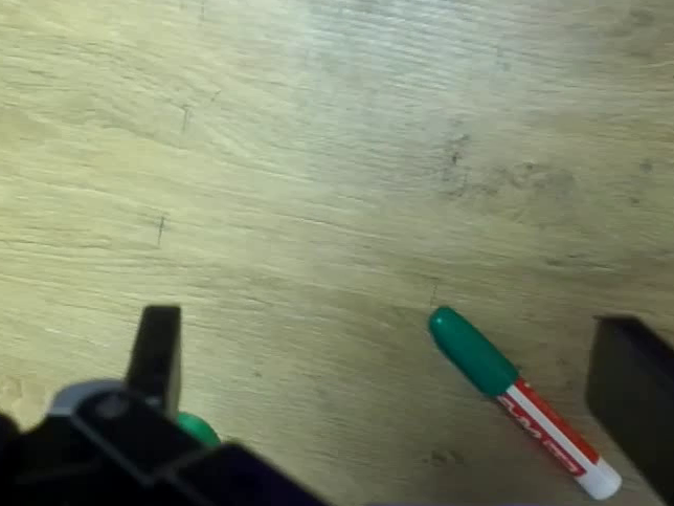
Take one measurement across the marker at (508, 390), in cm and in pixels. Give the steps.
Actual size ≈ 13.2 cm
Opposite edges: (432, 311), (611, 497)
Size in the image = √((611 − 432)² + (497 − 311)²) = 258 px
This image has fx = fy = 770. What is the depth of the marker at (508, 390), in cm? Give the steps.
Distance from the camera = focal length × actual size / size in the image = 770 × 13.2 / 258 = 39.4 cm
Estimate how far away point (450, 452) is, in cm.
42.3
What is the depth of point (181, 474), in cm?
9.3
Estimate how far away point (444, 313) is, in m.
0.398
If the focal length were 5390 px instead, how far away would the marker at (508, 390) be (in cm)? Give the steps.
Distance from the camera = focal length × actual size / size in the image = 5390 × 13.2 / 258 = 275.8 cm
